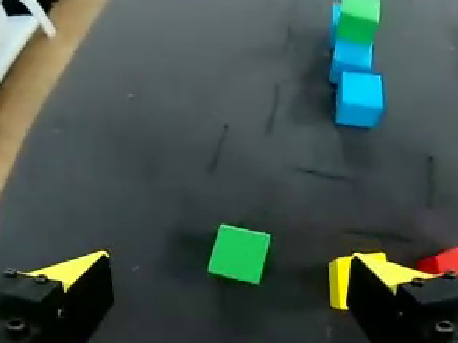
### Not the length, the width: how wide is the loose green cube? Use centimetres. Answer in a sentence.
That'd be about 3.1 cm.

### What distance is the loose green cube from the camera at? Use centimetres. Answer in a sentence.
It's 17.8 cm away.

